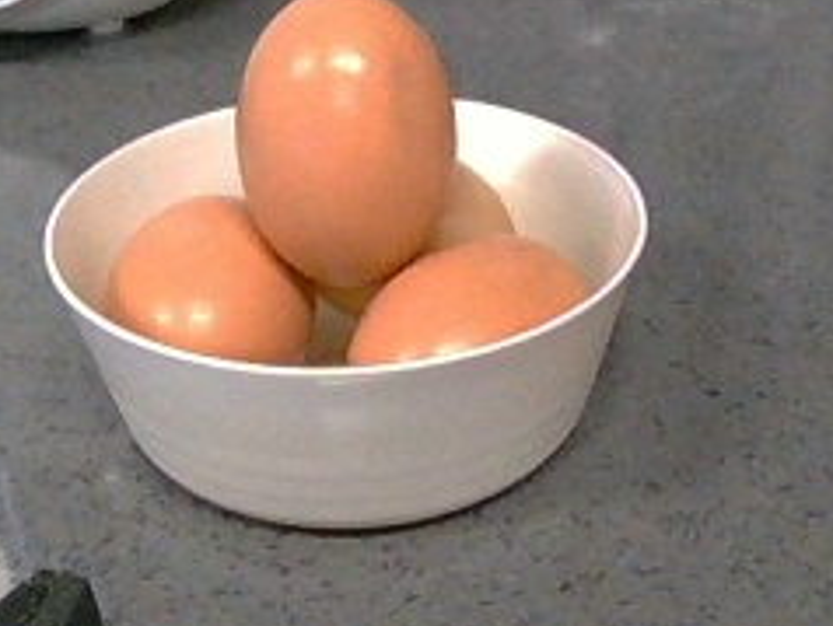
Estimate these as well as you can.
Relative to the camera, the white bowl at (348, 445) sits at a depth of 0.246 meters.
